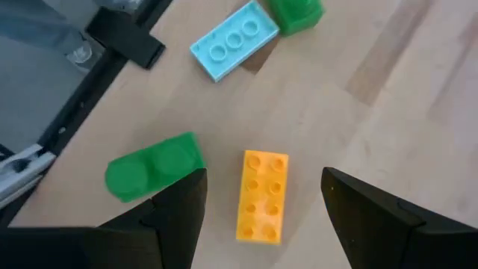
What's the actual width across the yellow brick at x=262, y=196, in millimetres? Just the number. 31
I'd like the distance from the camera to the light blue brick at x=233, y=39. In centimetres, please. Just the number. 18.5
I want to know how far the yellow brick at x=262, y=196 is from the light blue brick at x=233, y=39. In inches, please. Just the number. 4.7
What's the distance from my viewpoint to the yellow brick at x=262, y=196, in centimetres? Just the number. 16.7
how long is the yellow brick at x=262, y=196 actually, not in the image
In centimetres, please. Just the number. 6.2
